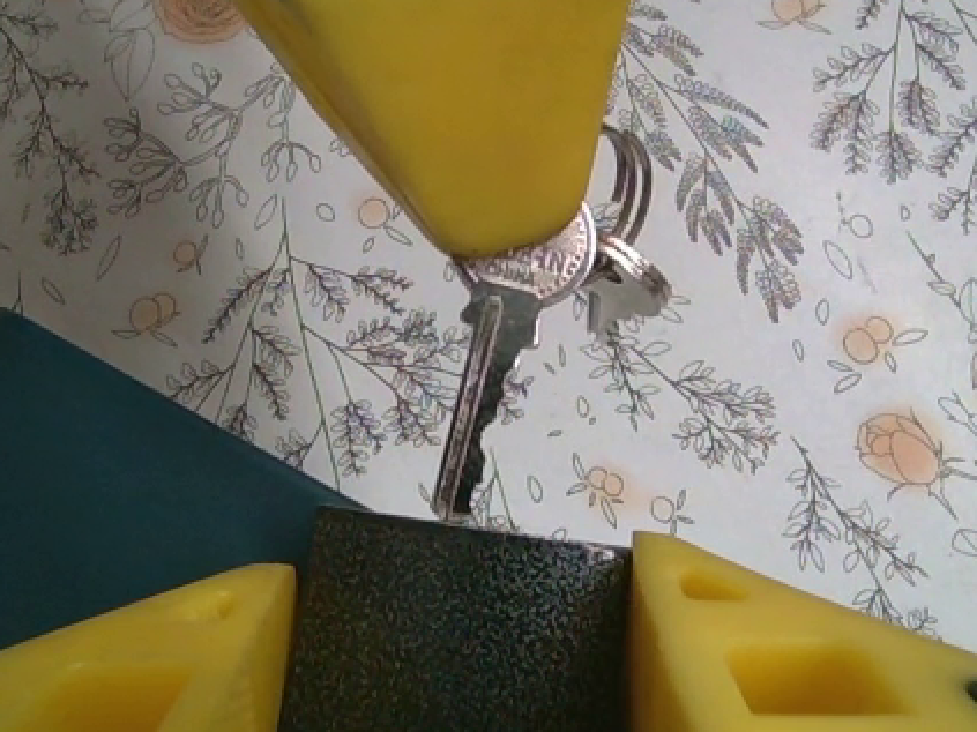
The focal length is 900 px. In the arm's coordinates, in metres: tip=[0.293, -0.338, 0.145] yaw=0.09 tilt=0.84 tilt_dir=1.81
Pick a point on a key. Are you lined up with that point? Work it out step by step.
Key: at (481, 382)
Going straight down, the gripper lands at: (447, 596)
Error right in the picture ≈ 0.004 m
Error up in the picture ≈ 0.023 m
Picture right, in the arm's axes = (cos(yaw), sin(yaw)) = (cos(0.09), sin(0.09)) = (0.996, 0.090)
Picture up, in the arm's axes = (-sin(yaw), cos(yaw)) = (-0.090, 0.996)
Move = error right * picture right + error up * picture up = 0.004 * (0.996, 0.090) + 0.023 * (-0.090, 0.996) = (0.002, 0.023) m
New position = tip + move = (0.293, -0.338) + (0.002, 0.023) = (0.295, -0.315) m
Distance to move = sqrt(0.002^2 + 0.023^2) = 0.023 m
Lined up (within 0.02 m)? 0.023 >= 0.02, so no
